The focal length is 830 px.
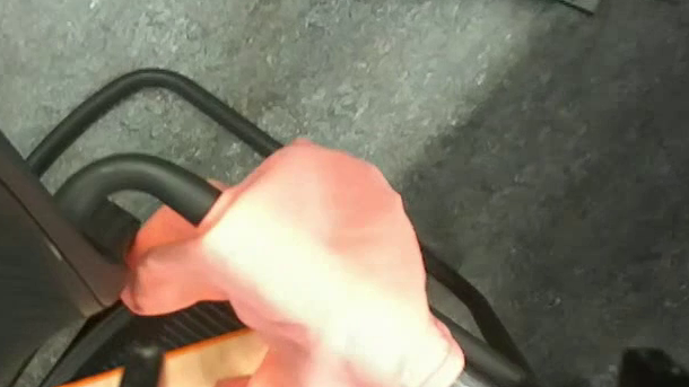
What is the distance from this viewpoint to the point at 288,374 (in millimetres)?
588

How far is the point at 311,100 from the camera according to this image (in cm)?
116.9

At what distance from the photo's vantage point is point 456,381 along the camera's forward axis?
20.26 inches

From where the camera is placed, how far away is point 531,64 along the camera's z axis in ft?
3.879

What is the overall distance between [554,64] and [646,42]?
0.391ft

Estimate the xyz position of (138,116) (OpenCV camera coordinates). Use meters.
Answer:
(-0.290, -0.109, 1.153)

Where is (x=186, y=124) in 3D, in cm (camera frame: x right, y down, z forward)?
(-22.2, -9.7, 116.1)

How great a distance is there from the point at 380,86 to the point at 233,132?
0.211 meters

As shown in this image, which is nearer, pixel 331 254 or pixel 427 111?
pixel 331 254

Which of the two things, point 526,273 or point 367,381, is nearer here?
point 367,381

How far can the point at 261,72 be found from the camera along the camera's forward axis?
1160mm

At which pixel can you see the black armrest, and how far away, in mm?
(163,181), 486 mm

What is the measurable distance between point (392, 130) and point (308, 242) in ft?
2.322

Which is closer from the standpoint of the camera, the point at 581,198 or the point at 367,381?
the point at 367,381

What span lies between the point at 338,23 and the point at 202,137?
0.789ft

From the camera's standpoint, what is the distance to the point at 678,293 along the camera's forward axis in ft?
4.037

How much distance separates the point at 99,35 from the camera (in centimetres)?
113.4

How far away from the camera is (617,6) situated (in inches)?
46.41
